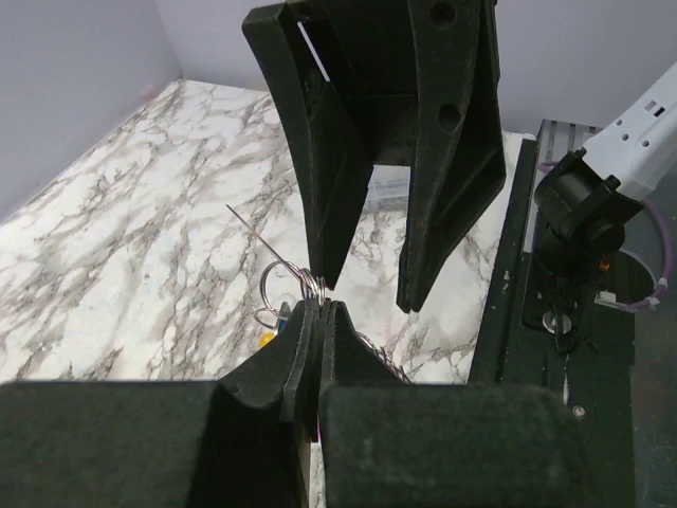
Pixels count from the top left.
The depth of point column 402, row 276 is 174 mm.
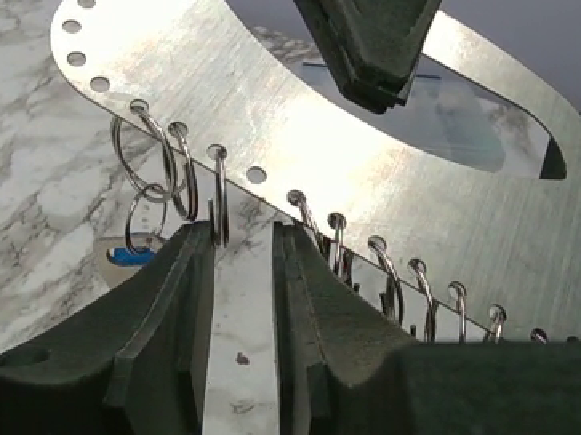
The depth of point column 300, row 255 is 120 mm.
